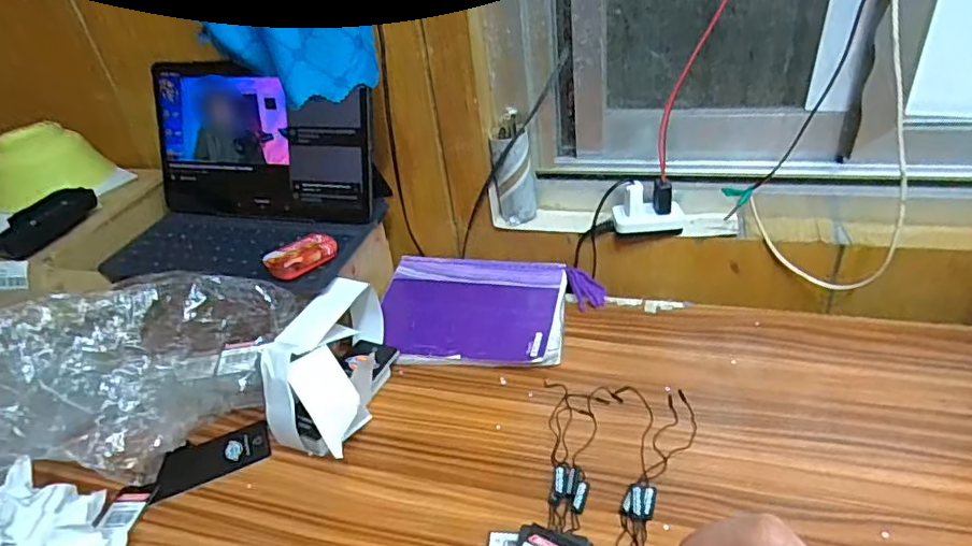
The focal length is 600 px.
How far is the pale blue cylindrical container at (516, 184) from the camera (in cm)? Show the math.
Edge pixels: (507, 139), (520, 224)
True span: about 9.6 cm
Apparent span = sqrt((520 - 507)^2 + (224 - 139)^2) = 86 px
Distance from the camera = focal length * true span / apparent span = 600 * 9.6 / 86 = 67.0 cm
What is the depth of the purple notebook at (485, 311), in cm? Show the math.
Edge pixels: (381, 308), (563, 318)
True span: about 20.1 cm
Apparent span = sqrt((563 - 381)^2 + (318 - 308)^2) = 182 px
Distance from the camera = focal length * true span / apparent span = 600 * 20.1 / 182 = 66.3 cm
